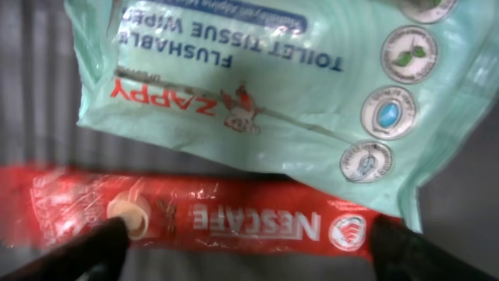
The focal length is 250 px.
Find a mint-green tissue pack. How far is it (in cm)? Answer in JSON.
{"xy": [330, 92], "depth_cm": 6.9}
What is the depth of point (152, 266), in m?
0.123
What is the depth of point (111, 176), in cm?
10.3
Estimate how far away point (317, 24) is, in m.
0.065
